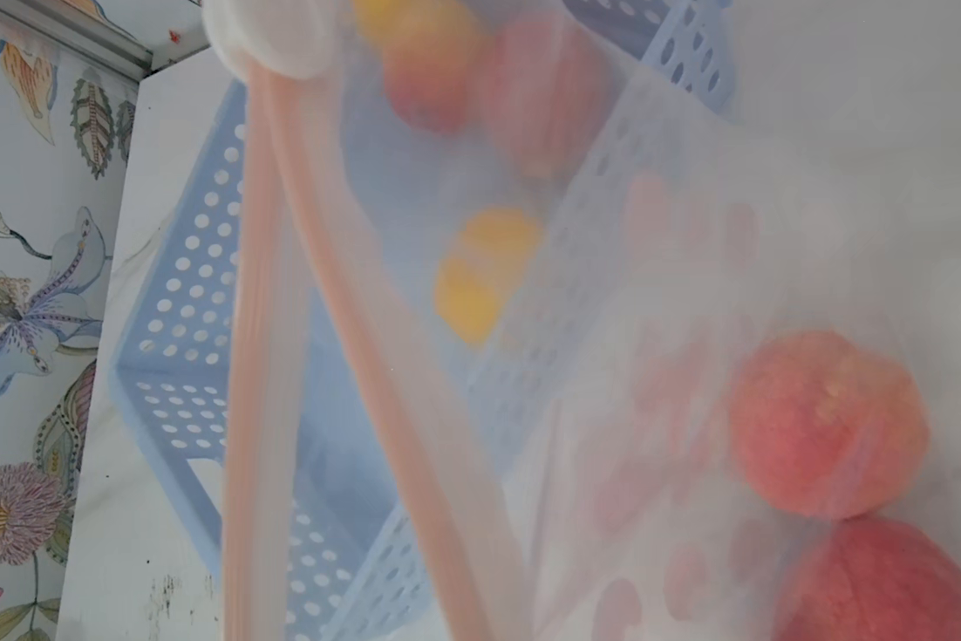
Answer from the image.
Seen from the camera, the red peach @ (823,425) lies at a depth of 20.0 cm.
